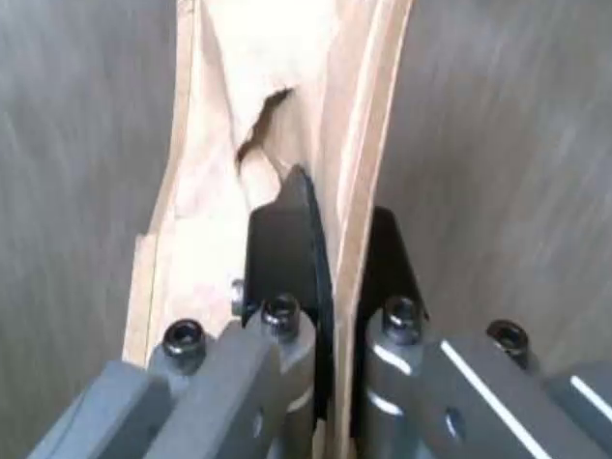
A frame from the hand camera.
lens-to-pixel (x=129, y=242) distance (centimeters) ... 30.1
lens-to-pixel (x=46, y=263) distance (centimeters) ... 30.1
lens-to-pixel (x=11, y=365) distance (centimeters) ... 28.2
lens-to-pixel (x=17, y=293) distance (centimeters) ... 29.5
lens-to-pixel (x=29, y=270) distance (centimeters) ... 29.9
